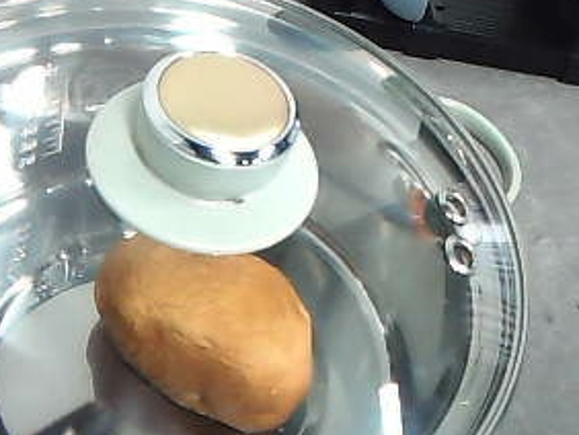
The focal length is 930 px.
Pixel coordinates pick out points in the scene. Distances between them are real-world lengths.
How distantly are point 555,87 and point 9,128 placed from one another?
412 mm

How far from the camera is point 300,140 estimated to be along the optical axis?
1.030 ft

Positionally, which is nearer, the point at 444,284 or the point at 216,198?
the point at 216,198

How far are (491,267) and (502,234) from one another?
0.62 inches

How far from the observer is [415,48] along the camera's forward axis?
2.085 ft

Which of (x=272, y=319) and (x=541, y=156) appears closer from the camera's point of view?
(x=272, y=319)

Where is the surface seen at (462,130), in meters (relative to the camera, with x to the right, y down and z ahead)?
(0.072, -0.036, 0.383)

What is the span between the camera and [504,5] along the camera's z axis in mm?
696

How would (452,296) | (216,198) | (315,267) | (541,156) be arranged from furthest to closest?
(541,156) > (315,267) > (452,296) > (216,198)

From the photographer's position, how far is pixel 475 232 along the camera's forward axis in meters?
0.344

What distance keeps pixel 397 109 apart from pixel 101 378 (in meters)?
0.166

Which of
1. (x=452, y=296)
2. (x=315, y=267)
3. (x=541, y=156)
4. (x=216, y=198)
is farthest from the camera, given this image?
(x=541, y=156)

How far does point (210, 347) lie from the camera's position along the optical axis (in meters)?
0.346

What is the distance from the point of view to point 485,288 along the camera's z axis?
1.097ft

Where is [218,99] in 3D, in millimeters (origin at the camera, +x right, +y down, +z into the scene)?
(-21, -35, 280)

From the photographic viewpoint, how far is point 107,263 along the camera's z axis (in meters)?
0.367

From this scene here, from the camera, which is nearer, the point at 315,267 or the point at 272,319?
the point at 272,319

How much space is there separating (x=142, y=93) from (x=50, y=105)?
0.118 meters

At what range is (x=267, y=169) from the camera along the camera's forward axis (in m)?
0.278

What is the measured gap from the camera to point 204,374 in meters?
0.352

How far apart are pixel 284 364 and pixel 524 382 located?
18.9cm

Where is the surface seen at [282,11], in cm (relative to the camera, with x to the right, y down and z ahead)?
(-0.3, -8.6, 39.2)

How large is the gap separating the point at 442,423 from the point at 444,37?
38.1 centimetres
